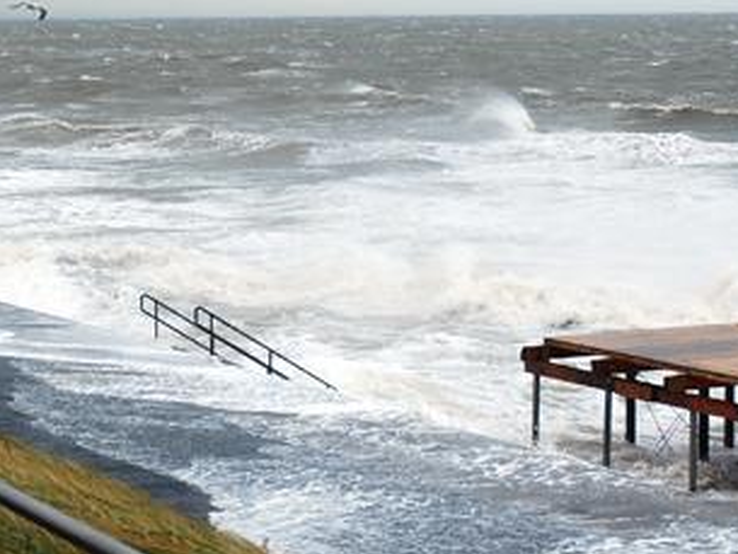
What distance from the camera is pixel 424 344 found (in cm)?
2576

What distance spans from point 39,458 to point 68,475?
1000mm

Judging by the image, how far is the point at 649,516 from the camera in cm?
1555

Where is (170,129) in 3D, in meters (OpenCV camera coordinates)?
(-6.95, -5.18, 65.92)

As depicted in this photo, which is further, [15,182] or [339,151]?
[339,151]

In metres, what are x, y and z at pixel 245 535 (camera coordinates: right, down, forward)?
(-0.86, 1.79, 13.12)

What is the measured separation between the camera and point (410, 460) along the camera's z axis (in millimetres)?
16489

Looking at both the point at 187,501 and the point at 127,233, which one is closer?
the point at 187,501

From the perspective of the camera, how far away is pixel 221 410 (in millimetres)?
17916

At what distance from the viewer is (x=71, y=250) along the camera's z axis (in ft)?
107

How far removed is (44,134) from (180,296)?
3705 cm

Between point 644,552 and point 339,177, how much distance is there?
116ft

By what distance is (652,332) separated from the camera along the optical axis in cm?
2213

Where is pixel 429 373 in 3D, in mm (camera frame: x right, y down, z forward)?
(741, 1203, 23756)

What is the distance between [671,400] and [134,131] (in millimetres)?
47311

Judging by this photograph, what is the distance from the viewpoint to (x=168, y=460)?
50.9 ft

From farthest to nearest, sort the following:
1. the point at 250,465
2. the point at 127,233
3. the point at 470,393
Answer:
the point at 127,233 > the point at 470,393 > the point at 250,465

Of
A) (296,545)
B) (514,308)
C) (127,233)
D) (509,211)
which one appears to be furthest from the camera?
(509,211)

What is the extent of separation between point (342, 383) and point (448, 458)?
5943 mm

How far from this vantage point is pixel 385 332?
86.7 feet

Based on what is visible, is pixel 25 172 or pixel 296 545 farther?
pixel 25 172

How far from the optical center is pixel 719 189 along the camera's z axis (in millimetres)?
48455

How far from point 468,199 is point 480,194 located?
1375 mm
